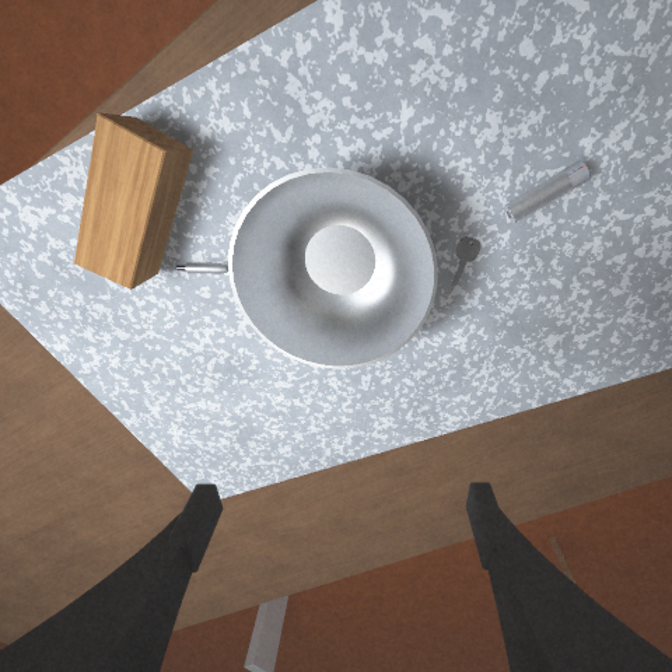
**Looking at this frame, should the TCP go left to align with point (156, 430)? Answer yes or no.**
yes

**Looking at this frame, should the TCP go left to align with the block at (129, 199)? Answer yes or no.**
yes

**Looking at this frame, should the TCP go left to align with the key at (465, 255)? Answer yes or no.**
no

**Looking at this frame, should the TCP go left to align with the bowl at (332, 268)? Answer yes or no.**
yes

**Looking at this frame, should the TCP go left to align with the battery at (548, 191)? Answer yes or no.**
no

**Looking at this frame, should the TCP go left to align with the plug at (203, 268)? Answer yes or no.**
yes

